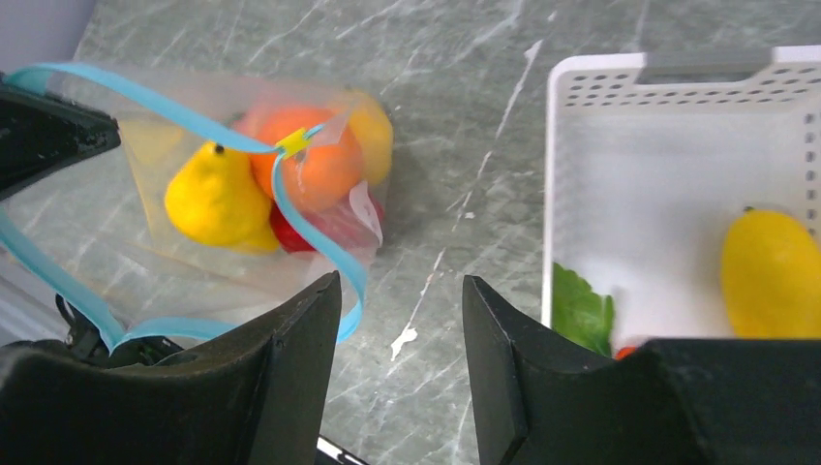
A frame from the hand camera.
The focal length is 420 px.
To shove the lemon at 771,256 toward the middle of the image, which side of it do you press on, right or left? right
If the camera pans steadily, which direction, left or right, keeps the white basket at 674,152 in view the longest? right
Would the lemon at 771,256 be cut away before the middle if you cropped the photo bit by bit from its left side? no
